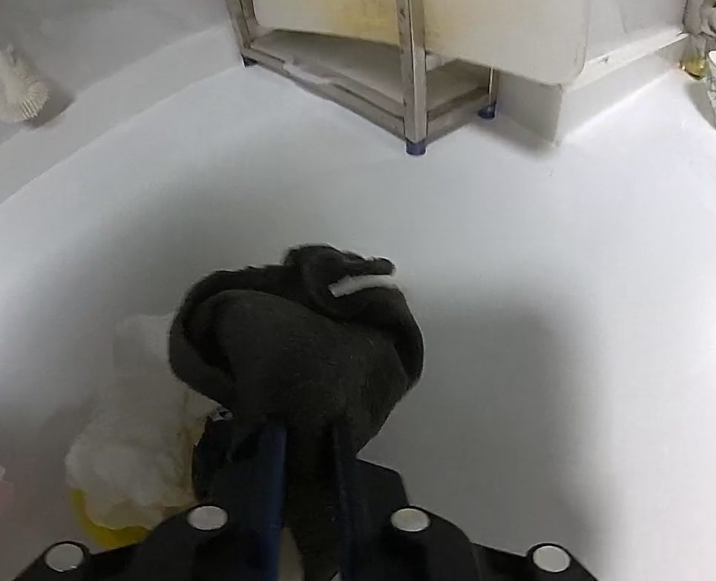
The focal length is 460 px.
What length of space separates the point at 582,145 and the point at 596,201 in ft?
0.19

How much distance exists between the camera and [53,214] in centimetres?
27.6

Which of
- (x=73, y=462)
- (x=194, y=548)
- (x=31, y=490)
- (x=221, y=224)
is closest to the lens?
(x=194, y=548)

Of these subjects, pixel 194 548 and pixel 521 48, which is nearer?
pixel 194 548

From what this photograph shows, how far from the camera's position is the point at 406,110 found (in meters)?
0.25

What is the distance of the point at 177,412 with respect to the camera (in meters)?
0.15

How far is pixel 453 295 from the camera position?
0.21 meters

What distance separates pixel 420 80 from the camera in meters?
0.23

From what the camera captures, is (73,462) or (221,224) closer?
(73,462)

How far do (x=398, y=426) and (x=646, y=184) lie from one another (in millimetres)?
228

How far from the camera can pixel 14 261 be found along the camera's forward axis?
0.25 meters

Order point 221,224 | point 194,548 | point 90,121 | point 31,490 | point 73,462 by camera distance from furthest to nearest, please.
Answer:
point 90,121, point 221,224, point 31,490, point 73,462, point 194,548

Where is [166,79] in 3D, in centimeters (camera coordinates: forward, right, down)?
(34.7, -16.2, -19.1)

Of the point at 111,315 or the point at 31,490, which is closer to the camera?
the point at 31,490

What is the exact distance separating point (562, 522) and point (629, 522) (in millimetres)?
31

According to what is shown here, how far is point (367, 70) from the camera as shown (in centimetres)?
29.4

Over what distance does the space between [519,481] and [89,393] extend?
7.69 inches

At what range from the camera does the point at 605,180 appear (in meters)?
0.25

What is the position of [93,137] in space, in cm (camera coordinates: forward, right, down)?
(33.0, -22.2, -13.8)

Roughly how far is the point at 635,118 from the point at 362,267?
297 millimetres

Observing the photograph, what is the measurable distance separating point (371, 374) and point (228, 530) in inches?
2.89

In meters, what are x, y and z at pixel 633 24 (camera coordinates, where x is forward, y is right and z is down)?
(0.278, 0.233, -0.222)

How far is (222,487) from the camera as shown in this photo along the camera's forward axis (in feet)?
0.28
